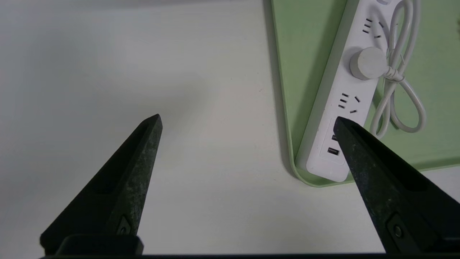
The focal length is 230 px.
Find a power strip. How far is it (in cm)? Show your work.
Location: (345, 92)
Opposite edges: (322, 76), (373, 93)
Span in the image = √((373 − 322)² + (93 − 76)²) = 54 px
Real span ≈ 5.6 cm
Depth = focal length × real span / span in the image = 230 × 5.6 / 54 = 23.9 cm
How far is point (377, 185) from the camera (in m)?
0.09
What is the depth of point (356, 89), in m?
0.24
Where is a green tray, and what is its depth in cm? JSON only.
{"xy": [307, 19], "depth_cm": 27.1}
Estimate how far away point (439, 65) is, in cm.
28.6
